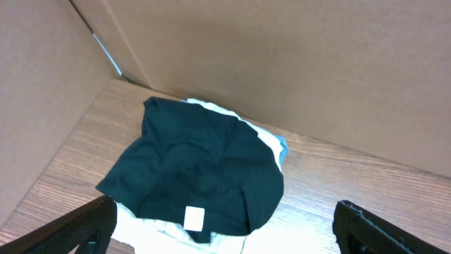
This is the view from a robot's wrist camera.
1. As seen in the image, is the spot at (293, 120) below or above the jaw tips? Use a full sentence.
In the image, the spot at (293, 120) is above the jaw tips.
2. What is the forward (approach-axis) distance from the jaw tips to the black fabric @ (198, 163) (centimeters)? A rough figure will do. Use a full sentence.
The black fabric @ (198, 163) lies ahead of the gripper tips, along the gripper axis, by 24 centimeters.
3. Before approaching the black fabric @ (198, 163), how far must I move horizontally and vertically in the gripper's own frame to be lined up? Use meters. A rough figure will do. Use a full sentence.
To line the gripper up with the black fabric @ (198, 163) in its own frame, it should move 0.05 meters to the left and 0.15 meters down.
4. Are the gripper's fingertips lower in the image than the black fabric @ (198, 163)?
Yes.
